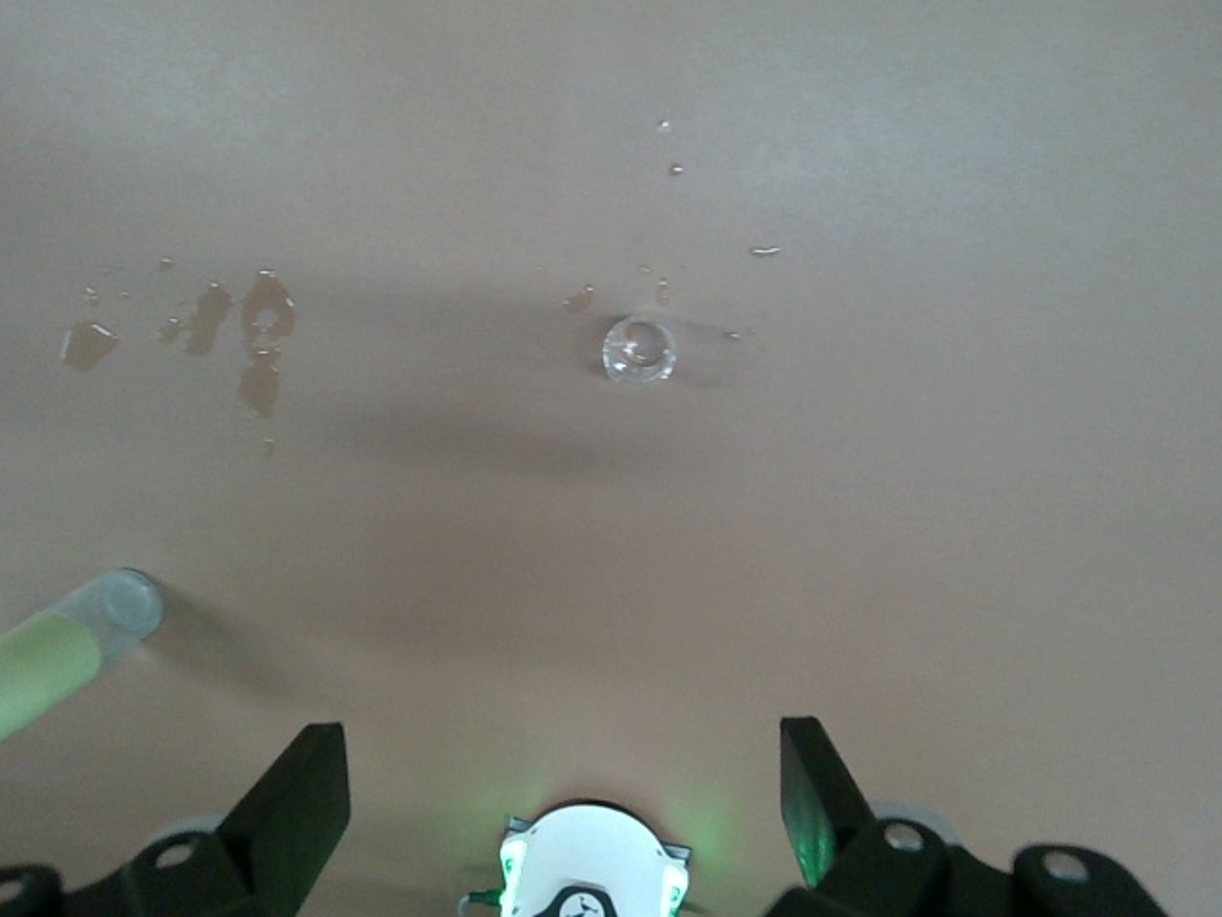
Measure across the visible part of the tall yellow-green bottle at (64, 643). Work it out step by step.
Real size ≈ 7.3 cm
Edges: (42, 612), (91, 681)
Apparent size = √((91 − 42)² + (681 − 612)²) = 85 px
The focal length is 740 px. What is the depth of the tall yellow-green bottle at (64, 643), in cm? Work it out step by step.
Depth = focal length × real size ÷ apparent size = 740 × 7.3 ÷ 85 = 63.6 cm
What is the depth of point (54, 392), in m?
0.65
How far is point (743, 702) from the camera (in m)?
0.67
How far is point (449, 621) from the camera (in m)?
0.68
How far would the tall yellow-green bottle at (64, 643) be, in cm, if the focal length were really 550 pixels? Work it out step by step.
Depth = focal length × real size ÷ apparent size = 550 × 7.3 ÷ 85 = 47.2 cm
